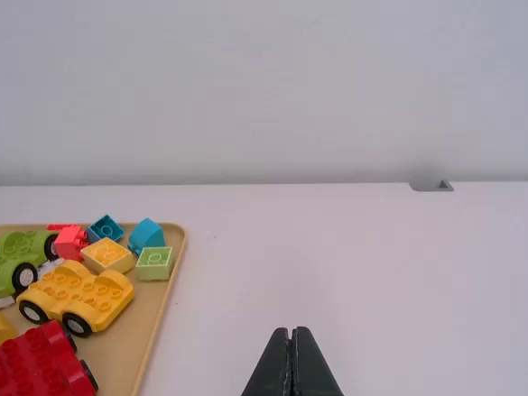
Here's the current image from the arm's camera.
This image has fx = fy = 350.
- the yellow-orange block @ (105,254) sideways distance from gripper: 196 millimeters to the left
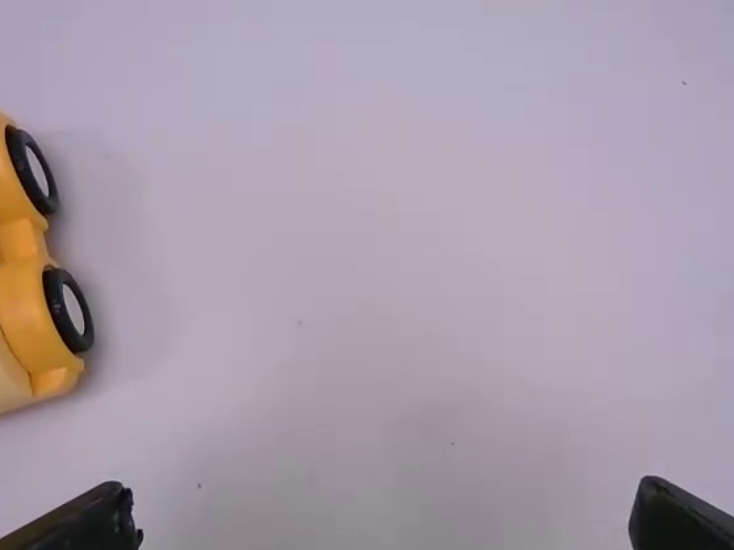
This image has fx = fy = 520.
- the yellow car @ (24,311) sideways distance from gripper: 94 millimeters to the left
